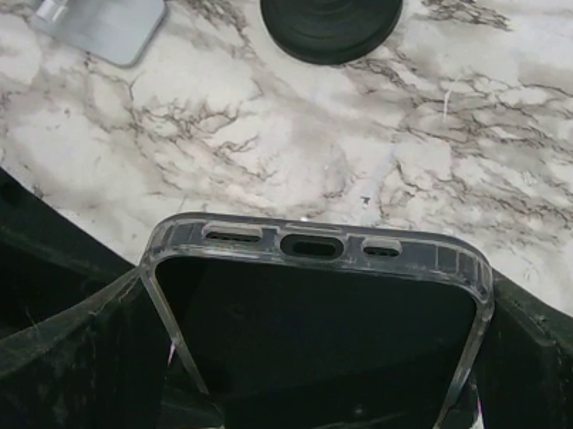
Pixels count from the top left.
The phone near (323, 358) and the spot at (390, 14) differ in depth, and the closer of them is the phone near (323, 358).
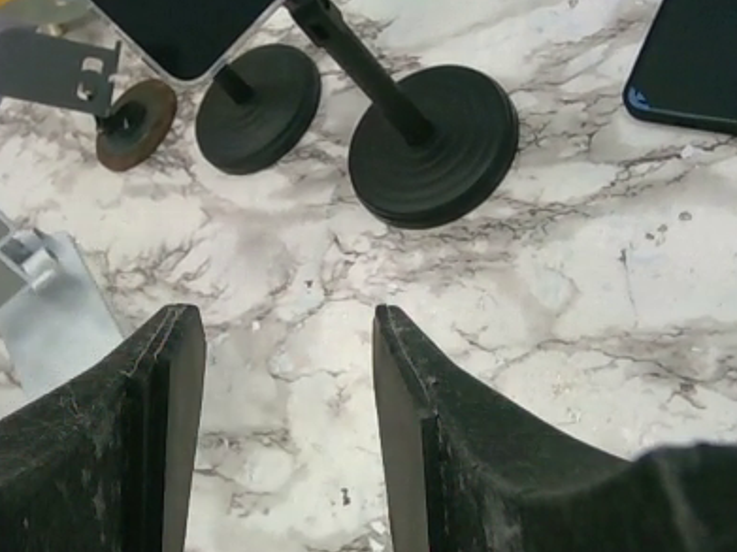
The spot at (157, 276) and the spot at (734, 32) differ in depth, and the closer of them is the spot at (734, 32).
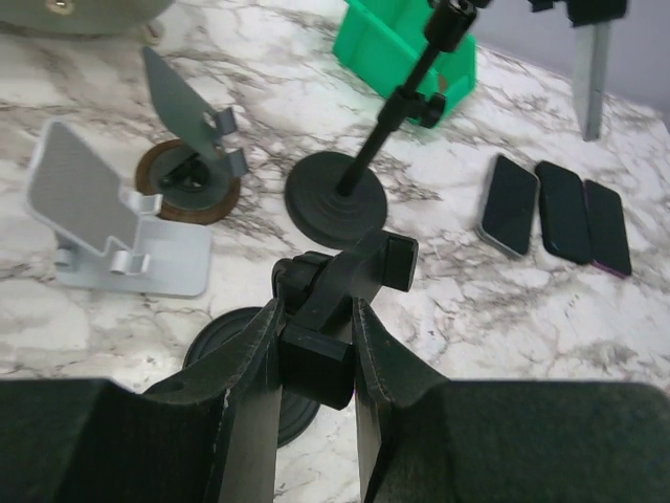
The spot at (280, 215) and the separate empty stand near (180, 270) differ in depth, and the closer of them is the separate empty stand near (180, 270).
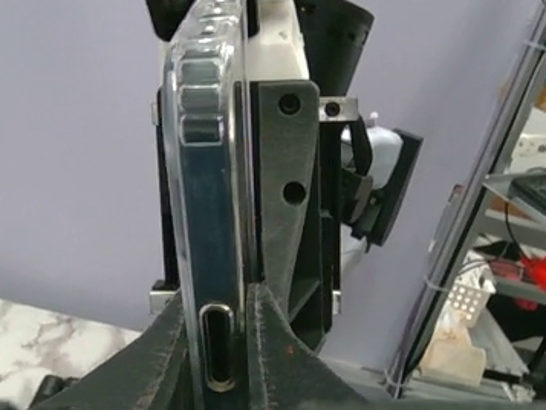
The spot at (364, 244) and the phone near (214, 231) differ in depth, and the closer of them is the phone near (214, 231).
